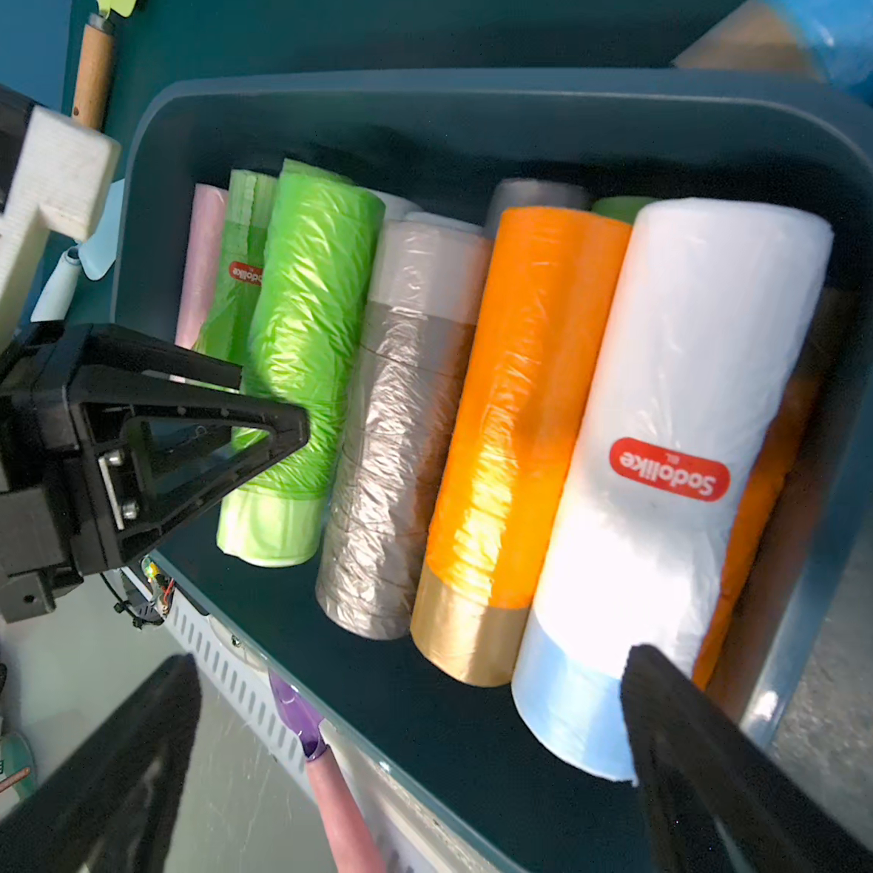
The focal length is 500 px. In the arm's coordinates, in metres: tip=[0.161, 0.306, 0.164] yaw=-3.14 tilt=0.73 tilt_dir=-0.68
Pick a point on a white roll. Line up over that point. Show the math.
White roll: pixel (722, 273)
Where the gripper would land: (539, 579)
Gap right in the image: about 0.045 m
Gap up in the image: about 0.081 m
Image right, in the arm's axes = (cos(yaw), sin(yaw)) = (cos(-3.14), sin(-3.14)) = (-1.000, -0.002)
Image up, in the arm's axes = (-sin(yaw), cos(yaw)) = (0.002, -1.000)
Move = gap right * image right + gap up * image up = 0.045 * (-1.000, -0.002) + 0.081 * (0.002, -1.000) = (-0.045, -0.081) m
New position = tip + move = (0.161, 0.306) + (-0.045, -0.081) = (0.116, 0.225) m
Distance to move = sqrt((-0.045)^2 + (-0.081)^2) = 0.093 m
Lined up already (within 0.02 m)? 0.093 >= 0.02, so no
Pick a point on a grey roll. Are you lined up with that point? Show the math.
Grey roll: pixel (430, 264)
Where the gripper would land: (539, 579)
Gap right in the image: about -0.039 m
Gap up in the image: about 0.095 m
Image right, in the arm's axes = (cos(yaw), sin(yaw)) = (cos(-3.14), sin(-3.14)) = (-1.000, -0.002)
Image up, in the arm's axes = (-sin(yaw), cos(yaw)) = (0.002, -1.000)
Move = gap right * image right + gap up * image up = -0.039 * (-1.000, -0.002) + 0.095 * (0.002, -1.000) = (0.039, -0.095) m
New position = tip + move = (0.161, 0.306) + (0.039, -0.095) = (0.200, 0.211) m
Distance to move = sqrt(0.039^2 + (-0.095)^2) = 0.103 m
Lined up (within 0.02 m)? 0.103 >= 0.02, so no
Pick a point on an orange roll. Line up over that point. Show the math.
Orange roll: pixel (559, 251)
Where the gripper would land: (539, 579)
Gap right in the image: about 0.004 m
Gap up in the image: about 0.094 m
Image right, in the arm's axes = (cos(yaw), sin(yaw)) = (cos(-3.14), sin(-3.14)) = (-1.000, -0.002)
Image up, in the arm's axes = (-sin(yaw), cos(yaw)) = (0.002, -1.000)
Move = gap right * image right + gap up * image up = 0.004 * (-1.000, -0.002) + 0.094 * (0.002, -1.000) = (-0.004, -0.094) m
New position = tip + move = (0.161, 0.306) + (-0.004, -0.094) = (0.157, 0.212) m
Distance to move = sqrt((-0.004)^2 + (-0.094)^2) = 0.094 m
Lined up already (within 0.02 m)? 0.094 >= 0.02, so no
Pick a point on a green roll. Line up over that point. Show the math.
Green roll: pixel (327, 217)
Where the gripper would land: (539, 579)
Gap right in the image: about -0.082 m
Gap up in the image: about 0.116 m
Image right, in the arm's axes = (cos(yaw), sin(yaw)) = (cos(-3.14), sin(-3.14)) = (-1.000, -0.002)
Image up, in the arm's axes = (-sin(yaw), cos(yaw)) = (0.002, -1.000)
Move = gap right * image right + gap up * image up = -0.082 * (-1.000, -0.002) + 0.116 * (0.002, -1.000) = (0.082, -0.116) m
New position = tip + move = (0.161, 0.306) + (0.082, -0.116) = (0.243, 0.190) m
Distance to move = sqrt(0.082^2 + (-0.116)^2) = 0.142 m
Lined up already (within 0.02 m)? 0.142 >= 0.02, so no
